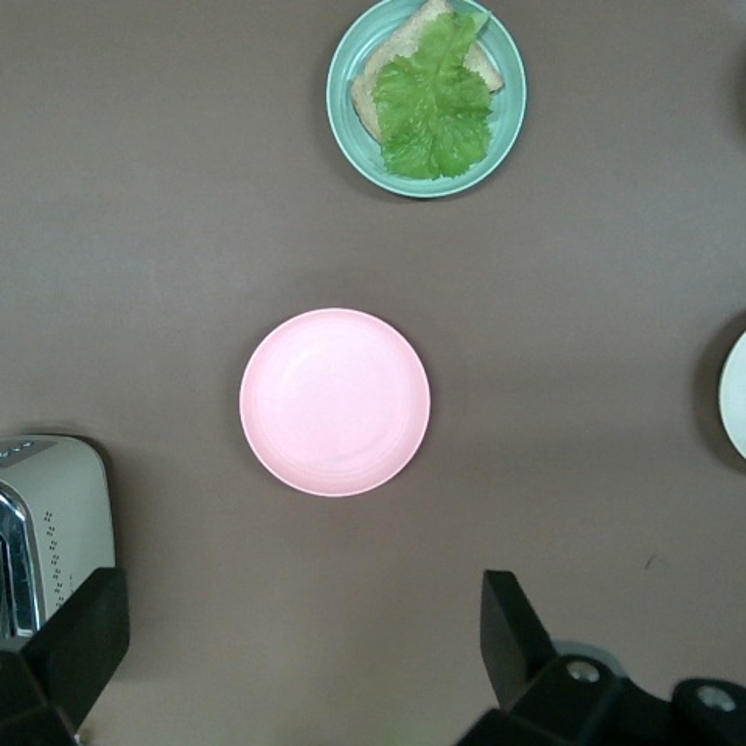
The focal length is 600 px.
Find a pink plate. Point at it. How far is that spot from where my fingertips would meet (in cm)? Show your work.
Where the fingertips would meet: at (304, 607), depth ~ 16.4 cm
Pink plate: at (334, 392), depth ~ 65.2 cm
Forward = object depth - fingertip depth = 65.2 - 16.4 = 48.8 cm
Right of the fingertips ~ 0.3 cm
Down from the fingertips ~ -4.9 cm
Distance = sqrt(forward**2 + right**2 + down**2) = sqrt(48.8**2 + 0.3**2 + (-4.9)**2) = 49.0 cm
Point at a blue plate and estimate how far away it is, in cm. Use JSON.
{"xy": [515, 84], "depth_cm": 60.1}
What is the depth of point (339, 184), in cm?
62.8
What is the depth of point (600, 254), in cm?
63.6
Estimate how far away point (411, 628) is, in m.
0.69
